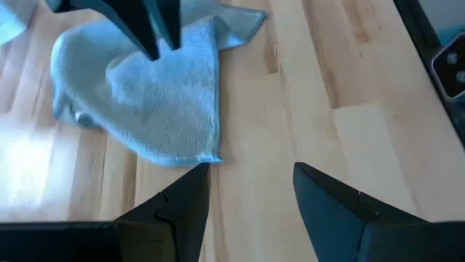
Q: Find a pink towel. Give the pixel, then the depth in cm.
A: Pink towel not found
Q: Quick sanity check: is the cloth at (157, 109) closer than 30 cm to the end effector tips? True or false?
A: True
